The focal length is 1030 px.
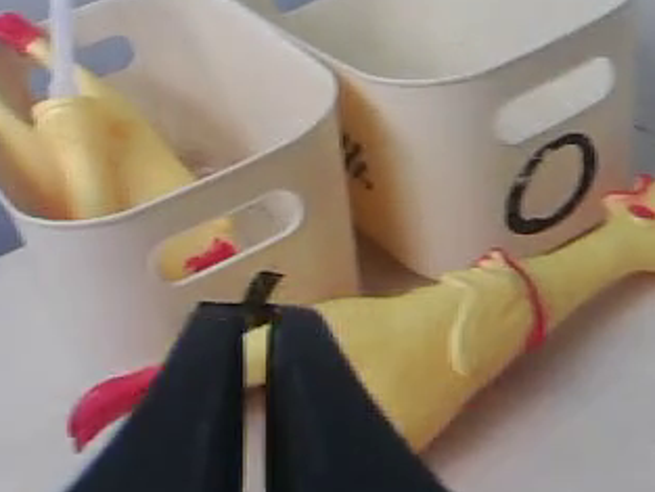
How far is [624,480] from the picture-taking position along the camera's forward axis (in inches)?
19.30

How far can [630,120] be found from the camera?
582mm

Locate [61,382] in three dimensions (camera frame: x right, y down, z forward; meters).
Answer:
(-0.151, 0.077, 0.592)

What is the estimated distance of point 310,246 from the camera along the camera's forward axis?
1.716 feet

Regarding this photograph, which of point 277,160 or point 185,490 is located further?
point 277,160

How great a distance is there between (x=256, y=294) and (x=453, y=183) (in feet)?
0.390

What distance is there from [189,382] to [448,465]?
427 mm

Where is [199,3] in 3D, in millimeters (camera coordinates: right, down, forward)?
(-81, -155, 643)

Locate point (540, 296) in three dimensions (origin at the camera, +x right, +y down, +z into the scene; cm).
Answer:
(10.2, 2.3, 51.6)

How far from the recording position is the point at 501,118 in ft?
1.791

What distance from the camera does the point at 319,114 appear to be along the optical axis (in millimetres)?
493

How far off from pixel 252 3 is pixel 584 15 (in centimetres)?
21.4

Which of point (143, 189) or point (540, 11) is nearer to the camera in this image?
point (143, 189)

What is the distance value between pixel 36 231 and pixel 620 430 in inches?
11.27

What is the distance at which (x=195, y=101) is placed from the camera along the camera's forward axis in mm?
698

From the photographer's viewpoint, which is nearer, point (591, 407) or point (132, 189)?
point (591, 407)

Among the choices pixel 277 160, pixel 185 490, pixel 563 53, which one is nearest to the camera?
pixel 185 490

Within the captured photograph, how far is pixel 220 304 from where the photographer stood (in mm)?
511

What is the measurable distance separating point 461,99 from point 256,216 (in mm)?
190

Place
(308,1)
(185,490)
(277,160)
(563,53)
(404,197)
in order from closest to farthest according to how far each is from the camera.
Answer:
(185,490) < (277,160) < (563,53) < (404,197) < (308,1)

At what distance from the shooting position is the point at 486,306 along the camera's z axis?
489 mm

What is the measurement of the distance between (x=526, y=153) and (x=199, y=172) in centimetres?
26.3

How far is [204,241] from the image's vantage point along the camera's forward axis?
585mm
